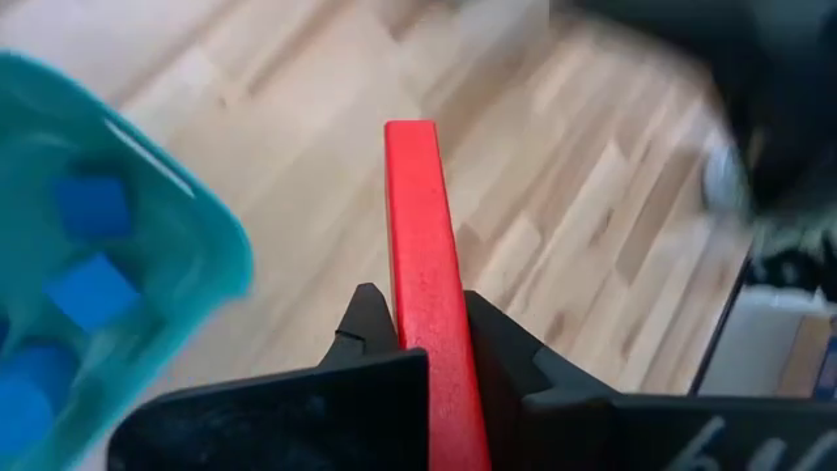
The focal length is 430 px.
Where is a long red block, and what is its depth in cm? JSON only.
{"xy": [416, 211], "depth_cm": 11.0}
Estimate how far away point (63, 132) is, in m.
0.22
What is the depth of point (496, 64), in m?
0.38
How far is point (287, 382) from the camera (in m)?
0.04
